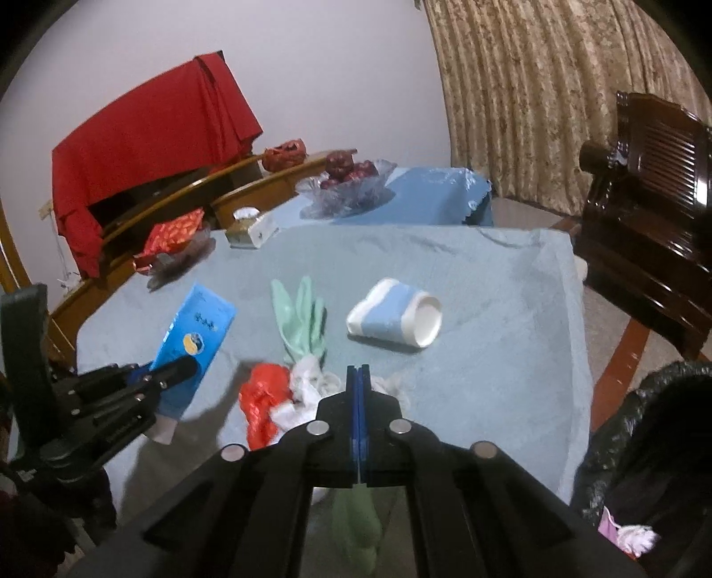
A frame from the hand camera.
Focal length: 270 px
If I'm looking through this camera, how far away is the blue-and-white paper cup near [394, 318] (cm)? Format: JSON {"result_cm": 24.1}
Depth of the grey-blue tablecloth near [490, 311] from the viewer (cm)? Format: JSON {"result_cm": 26.9}
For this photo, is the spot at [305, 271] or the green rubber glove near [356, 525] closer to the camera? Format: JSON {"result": "green rubber glove near [356, 525]"}
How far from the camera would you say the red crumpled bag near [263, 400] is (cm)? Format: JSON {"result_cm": 20.1}
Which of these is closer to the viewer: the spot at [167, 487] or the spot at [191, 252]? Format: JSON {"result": "spot at [167, 487]"}
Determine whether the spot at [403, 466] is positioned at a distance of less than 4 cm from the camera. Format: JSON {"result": false}
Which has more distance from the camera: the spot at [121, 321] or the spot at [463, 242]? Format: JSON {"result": "spot at [121, 321]"}
